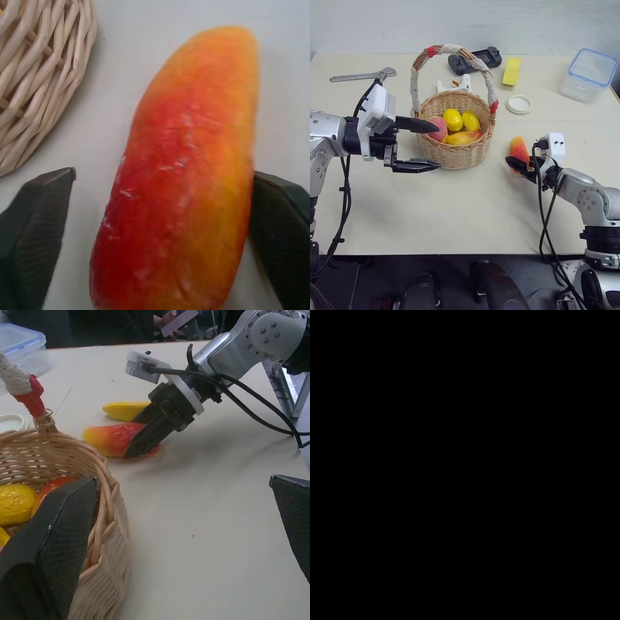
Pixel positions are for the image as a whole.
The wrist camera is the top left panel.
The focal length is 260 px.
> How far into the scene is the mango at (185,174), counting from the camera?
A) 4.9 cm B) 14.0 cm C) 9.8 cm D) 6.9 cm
D
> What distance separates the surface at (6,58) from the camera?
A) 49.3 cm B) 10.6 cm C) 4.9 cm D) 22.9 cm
B
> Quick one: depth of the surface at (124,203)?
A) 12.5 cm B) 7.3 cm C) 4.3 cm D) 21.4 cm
B
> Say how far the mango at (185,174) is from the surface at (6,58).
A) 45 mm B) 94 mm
B
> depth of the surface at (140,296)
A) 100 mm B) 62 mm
B
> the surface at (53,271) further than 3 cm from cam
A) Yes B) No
A
